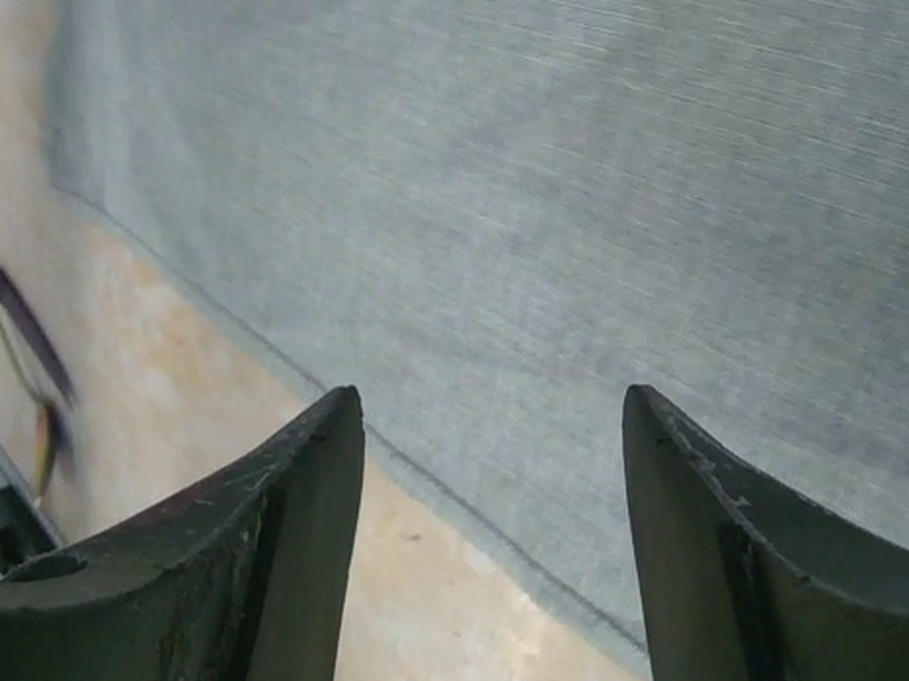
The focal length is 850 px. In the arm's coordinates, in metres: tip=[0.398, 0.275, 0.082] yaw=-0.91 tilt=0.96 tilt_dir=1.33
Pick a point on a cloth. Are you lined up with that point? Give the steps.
Cloth: at (798, 116)
Where the gripper would land if lowered vertically: (681, 340)
Gap right in the image ~ 0.026 m
Gap up in the image ~ 0.050 m
Image right, in the arm's axes = (cos(yaw), sin(yaw)) = (cos(-0.91), sin(-0.91)) = (0.614, -0.790)
Image up, in the arm's axes = (-sin(yaw), cos(yaw)) = (0.790, 0.614)
Move = gap right * image right + gap up * image up = 0.026 * (0.614, -0.790) + 0.050 * (0.790, 0.614) = (0.055, 0.010) m
Goal = tip + move = (0.398, 0.275) + (0.055, 0.010) = (0.453, 0.285) m
Distance to move = sqrt(0.055**2 + 0.010**2) = 0.056 m
Lined up (within 0.02 m)? 0.056 >= 0.02, so no
